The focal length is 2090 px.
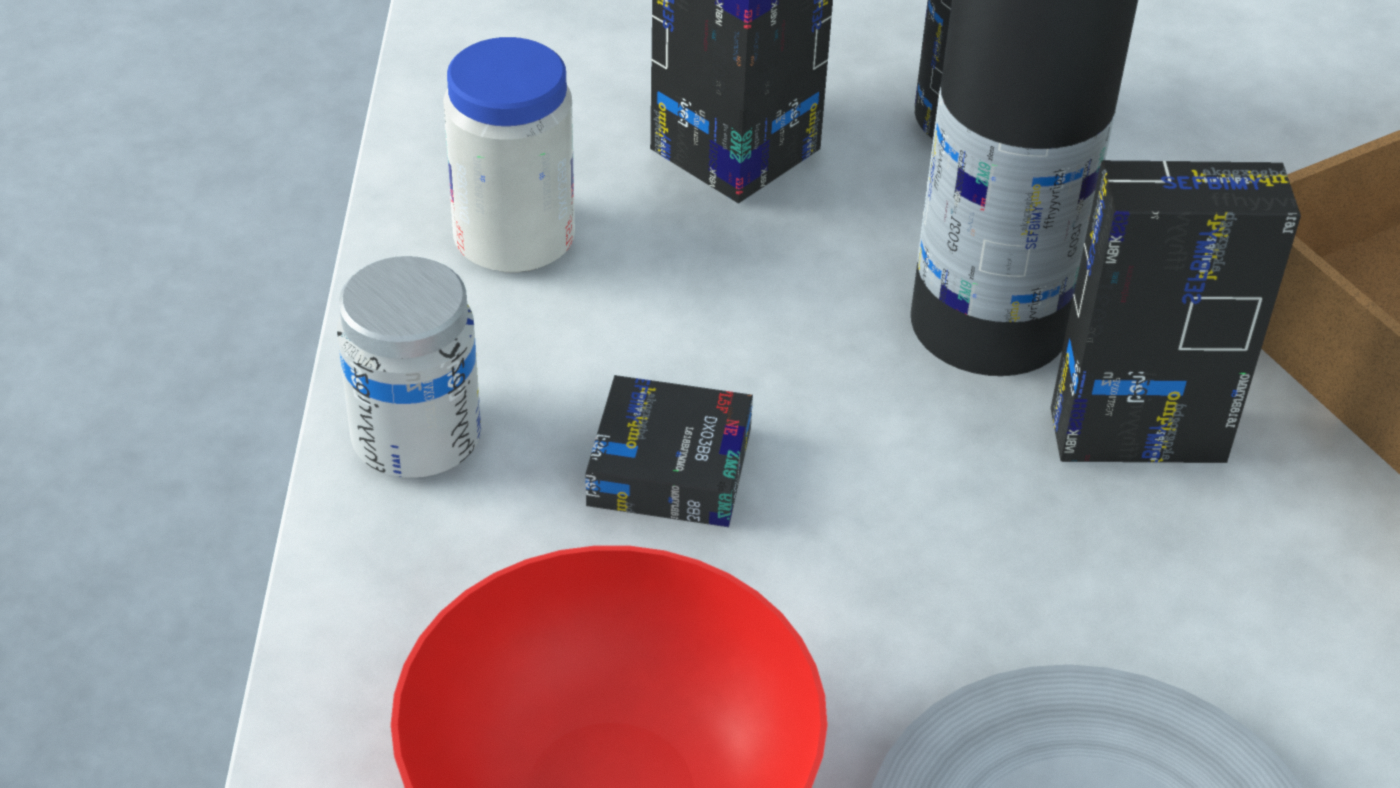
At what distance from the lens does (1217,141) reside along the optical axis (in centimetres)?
128.0

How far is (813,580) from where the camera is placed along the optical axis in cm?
102.3

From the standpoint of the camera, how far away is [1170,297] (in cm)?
100.3

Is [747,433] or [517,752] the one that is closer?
[517,752]

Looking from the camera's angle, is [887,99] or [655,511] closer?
[655,511]

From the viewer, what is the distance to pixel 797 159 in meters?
1.248

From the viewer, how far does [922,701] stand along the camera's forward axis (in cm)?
97.3

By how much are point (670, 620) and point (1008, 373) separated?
10.68 inches

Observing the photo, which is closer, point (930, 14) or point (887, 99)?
point (930, 14)

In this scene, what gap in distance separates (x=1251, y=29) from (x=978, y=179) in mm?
413

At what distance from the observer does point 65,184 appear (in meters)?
2.642

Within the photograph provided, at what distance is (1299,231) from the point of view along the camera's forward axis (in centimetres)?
117.0

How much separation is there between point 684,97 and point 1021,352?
25.1cm

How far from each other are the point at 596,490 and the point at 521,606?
109 millimetres

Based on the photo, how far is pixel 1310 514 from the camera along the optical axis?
106.3cm

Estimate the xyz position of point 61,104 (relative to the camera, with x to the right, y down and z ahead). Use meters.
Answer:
(-0.842, -0.382, 2.758)

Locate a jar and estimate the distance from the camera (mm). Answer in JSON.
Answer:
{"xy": [409, 366], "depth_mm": 1004}

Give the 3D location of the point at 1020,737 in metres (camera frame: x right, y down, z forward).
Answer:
(0.145, 0.156, 0.949)
